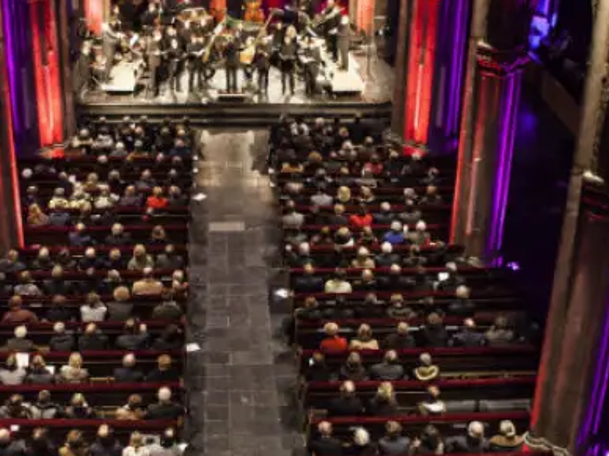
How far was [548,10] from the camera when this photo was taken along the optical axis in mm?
29626

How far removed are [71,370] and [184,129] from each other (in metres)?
9.09

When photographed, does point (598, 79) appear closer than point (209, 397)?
Yes

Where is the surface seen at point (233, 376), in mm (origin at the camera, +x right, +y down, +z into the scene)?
(-1096, 2261, 15062)

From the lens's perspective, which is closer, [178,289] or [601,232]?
[601,232]

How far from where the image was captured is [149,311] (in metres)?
15.7

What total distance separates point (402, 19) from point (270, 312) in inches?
339

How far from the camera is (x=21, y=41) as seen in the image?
20943 millimetres

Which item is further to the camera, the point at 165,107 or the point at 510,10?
the point at 165,107

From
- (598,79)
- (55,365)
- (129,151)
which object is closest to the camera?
(598,79)

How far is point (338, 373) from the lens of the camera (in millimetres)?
14651

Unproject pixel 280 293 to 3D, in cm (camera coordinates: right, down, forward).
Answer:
(-43, 112, 1690)

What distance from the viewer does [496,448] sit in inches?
538

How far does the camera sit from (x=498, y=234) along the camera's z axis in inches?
725

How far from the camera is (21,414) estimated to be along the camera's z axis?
13496 millimetres

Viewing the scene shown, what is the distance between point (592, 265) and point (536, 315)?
4.35 meters

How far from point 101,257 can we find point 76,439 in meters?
4.75

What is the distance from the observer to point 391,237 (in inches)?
711

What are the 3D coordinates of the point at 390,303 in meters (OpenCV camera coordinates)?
(1.36, 1.20, 16.05)

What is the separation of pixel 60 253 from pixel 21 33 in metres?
6.28

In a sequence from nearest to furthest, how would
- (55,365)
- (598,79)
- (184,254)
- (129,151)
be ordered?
(598,79), (55,365), (184,254), (129,151)

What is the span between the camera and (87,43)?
87.8 feet

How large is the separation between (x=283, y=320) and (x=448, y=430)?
12.5 feet
